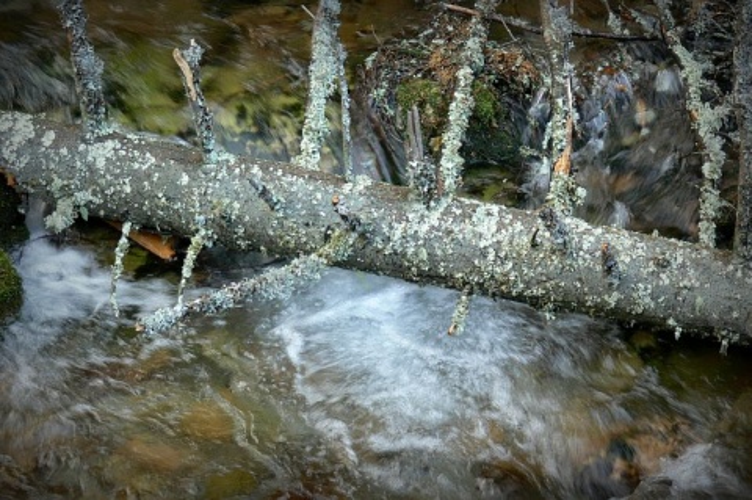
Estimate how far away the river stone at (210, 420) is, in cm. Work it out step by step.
Edge pixels: (179, 421), (233, 421)
Physical size: about 24.3 cm
Apparent size = 233 - 179 = 54 px
Focal length: about 680 px
Depth = focal length * physical size / apparent size = 680 * 24.3 / 54 = 306.0 cm
